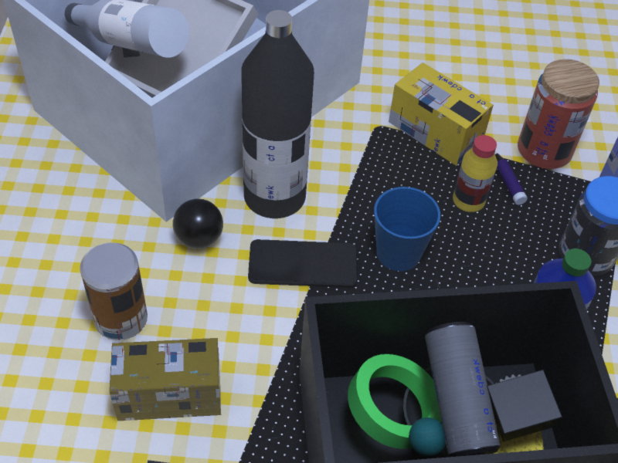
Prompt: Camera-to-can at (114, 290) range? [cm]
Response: 101.5

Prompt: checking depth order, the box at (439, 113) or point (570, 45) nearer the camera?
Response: box at (439, 113)

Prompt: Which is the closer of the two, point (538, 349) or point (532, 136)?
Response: point (538, 349)

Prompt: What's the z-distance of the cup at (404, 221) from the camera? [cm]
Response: 119.8

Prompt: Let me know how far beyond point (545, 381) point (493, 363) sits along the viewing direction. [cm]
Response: 18.8

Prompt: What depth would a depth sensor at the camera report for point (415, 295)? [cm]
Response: 95.9

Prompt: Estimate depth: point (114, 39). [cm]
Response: 114.1

